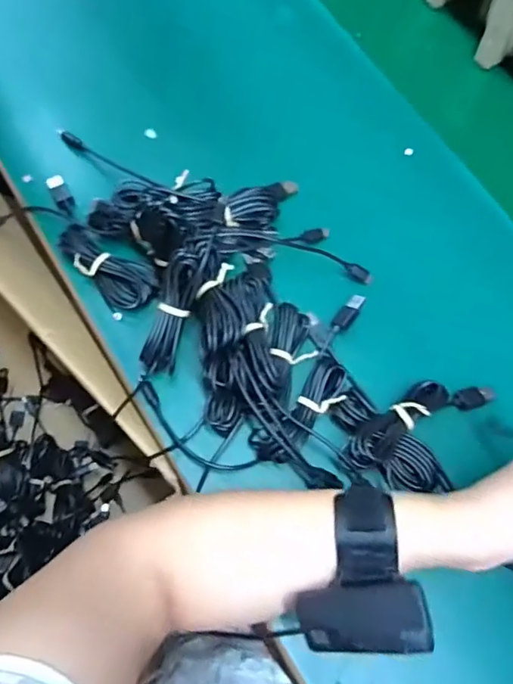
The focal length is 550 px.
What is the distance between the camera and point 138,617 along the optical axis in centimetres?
29.3

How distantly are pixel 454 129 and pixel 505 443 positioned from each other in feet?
1.122

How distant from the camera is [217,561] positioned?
0.326 meters

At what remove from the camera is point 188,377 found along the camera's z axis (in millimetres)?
406

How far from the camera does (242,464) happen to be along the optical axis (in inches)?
15.32

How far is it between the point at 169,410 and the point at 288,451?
3.59 inches

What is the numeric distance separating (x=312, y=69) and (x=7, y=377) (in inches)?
19.34

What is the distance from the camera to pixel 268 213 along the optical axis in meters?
0.450

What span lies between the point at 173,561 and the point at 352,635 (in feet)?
0.350

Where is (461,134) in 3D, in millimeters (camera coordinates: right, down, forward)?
(213, -216, 571)

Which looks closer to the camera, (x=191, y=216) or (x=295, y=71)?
(x=191, y=216)

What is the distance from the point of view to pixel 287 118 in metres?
0.551

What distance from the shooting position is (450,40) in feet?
1.829

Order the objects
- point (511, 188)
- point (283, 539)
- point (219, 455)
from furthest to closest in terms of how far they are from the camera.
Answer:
point (511, 188) → point (219, 455) → point (283, 539)

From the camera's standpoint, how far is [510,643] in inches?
14.70

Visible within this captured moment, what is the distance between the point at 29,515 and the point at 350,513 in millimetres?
423

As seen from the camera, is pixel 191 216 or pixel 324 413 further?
pixel 191 216

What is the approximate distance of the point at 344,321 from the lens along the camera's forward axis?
41.9 cm

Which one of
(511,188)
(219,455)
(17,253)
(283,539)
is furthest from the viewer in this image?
(511,188)

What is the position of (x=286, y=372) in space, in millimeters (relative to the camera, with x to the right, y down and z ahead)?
(22, 23, 407)

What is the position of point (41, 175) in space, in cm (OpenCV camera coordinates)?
(-18.3, -14.1, 46.7)

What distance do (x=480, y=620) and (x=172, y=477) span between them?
0.776 ft

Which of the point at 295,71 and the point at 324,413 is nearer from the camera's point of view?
the point at 324,413
